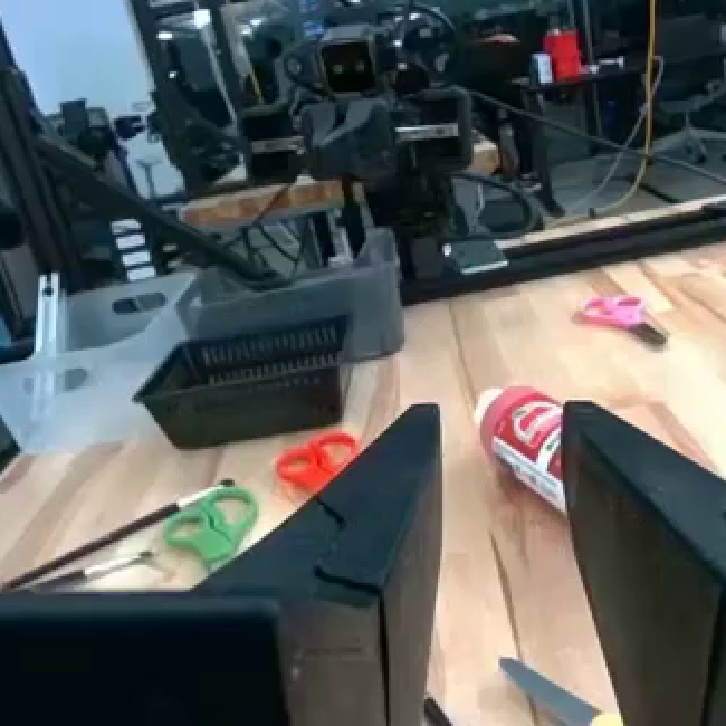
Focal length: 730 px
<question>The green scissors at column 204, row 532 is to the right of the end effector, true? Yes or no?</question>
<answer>no</answer>
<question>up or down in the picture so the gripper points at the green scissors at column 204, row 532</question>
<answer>down</answer>
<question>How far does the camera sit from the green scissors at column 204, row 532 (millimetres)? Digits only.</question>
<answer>426</answer>
